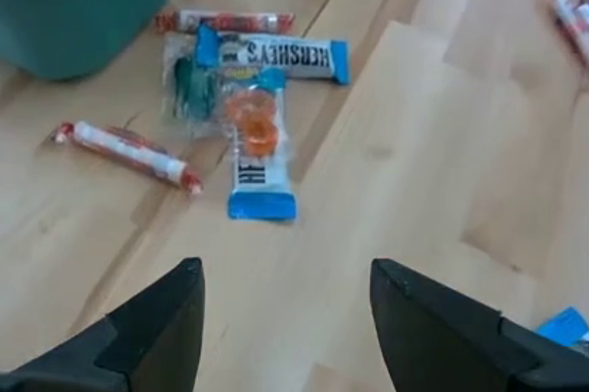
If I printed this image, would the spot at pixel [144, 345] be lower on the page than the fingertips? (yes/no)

Yes

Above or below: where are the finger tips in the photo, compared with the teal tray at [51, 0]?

Below

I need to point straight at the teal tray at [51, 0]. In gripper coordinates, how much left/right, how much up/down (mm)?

Left 97 mm, up 68 mm

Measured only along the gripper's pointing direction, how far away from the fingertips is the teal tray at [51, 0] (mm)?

124 mm

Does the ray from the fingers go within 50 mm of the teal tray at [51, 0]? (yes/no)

No

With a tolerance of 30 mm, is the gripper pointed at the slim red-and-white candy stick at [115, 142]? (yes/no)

No

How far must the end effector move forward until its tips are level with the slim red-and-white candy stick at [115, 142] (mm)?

134 mm

